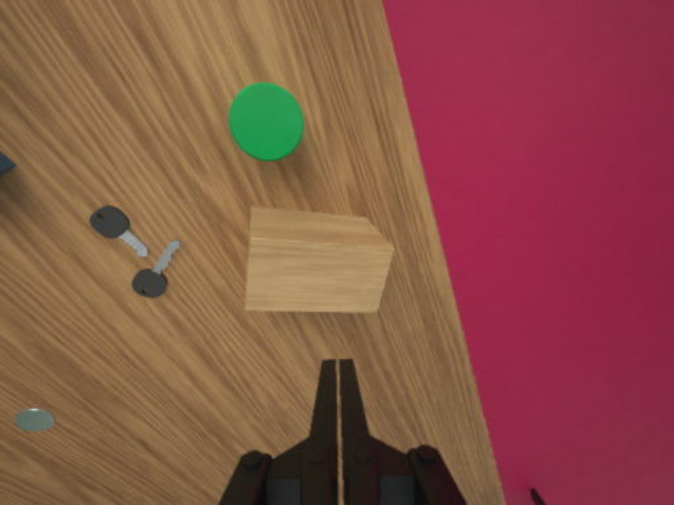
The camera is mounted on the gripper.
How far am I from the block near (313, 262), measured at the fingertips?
2.7 inches
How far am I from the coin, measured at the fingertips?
10.8 inches
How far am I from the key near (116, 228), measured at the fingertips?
6.6 inches
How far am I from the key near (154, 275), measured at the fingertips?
6.2 inches
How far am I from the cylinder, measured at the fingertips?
5.0 inches
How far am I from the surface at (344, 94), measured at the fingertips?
6.5 inches
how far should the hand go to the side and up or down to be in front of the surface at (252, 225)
Left: 1.9 inches and up: 2.2 inches
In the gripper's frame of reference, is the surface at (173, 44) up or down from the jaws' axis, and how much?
Up: 6.0 inches
